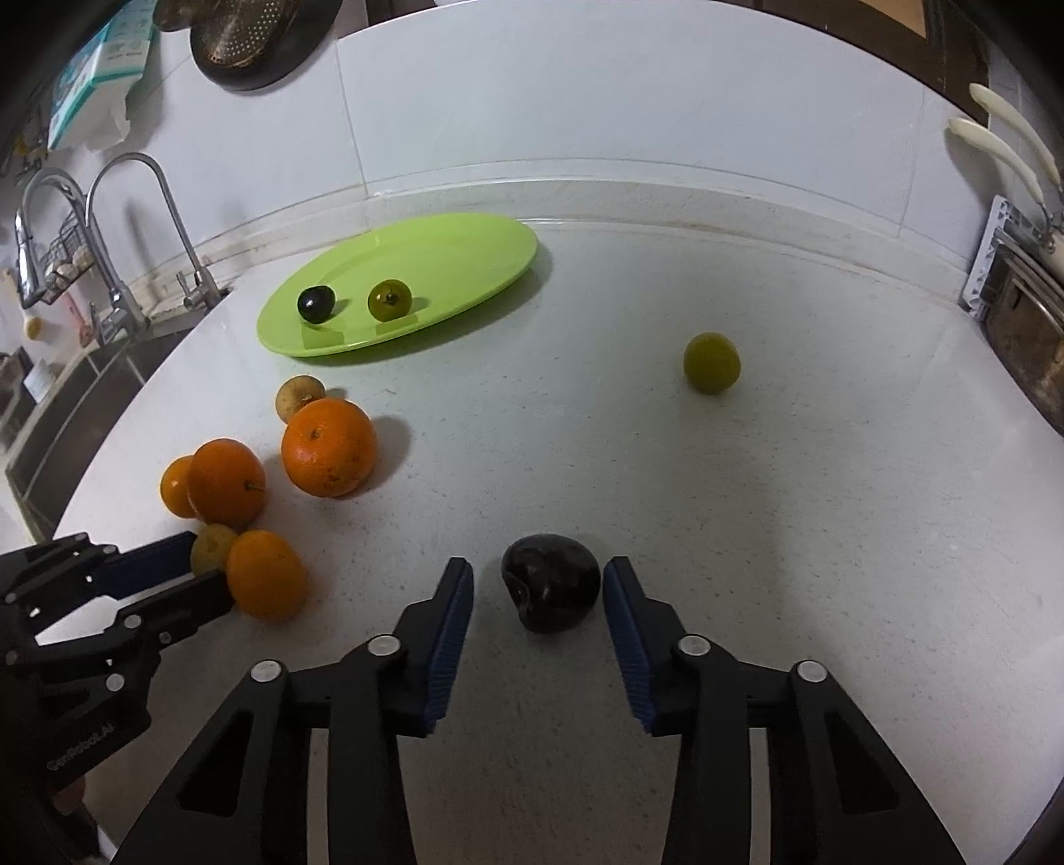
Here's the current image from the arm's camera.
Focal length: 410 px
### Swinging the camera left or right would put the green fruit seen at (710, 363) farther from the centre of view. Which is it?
left

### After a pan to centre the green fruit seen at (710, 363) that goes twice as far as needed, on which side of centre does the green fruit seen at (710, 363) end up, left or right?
left

